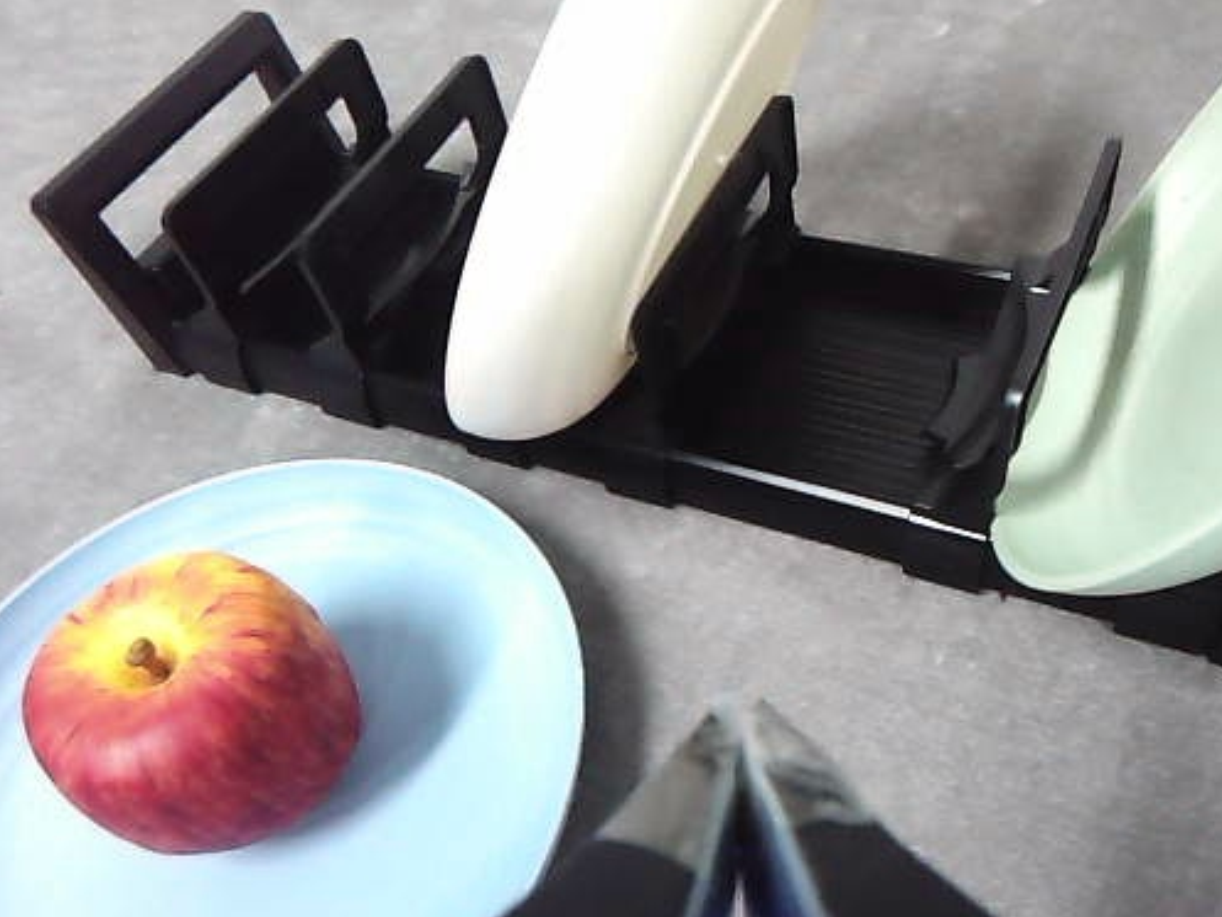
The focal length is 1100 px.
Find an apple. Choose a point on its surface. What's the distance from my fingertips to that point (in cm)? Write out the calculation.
Where the fingertips would meet: at (751, 788), depth ≈ 12.3 cm
Apple: at (190, 696), depth ≈ 25.3 cm
Ahead = object depth - fingertip depth = 25.3 - 12.3 = 13.0 cm
Right of the fingertips ≈ -12.6 cm
Down from the fingertips ≈ 1.0 cm
Total distance = sqrt(ahead^2 + right^2 + down^2) = sqrt(13.0^2 + (-12.6)^2 + 1.0^2) = 18.1 cm
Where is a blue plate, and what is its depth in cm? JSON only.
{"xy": [441, 601], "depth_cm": 33.3}
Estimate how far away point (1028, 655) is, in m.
0.303
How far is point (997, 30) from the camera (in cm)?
47.6
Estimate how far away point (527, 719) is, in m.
0.302
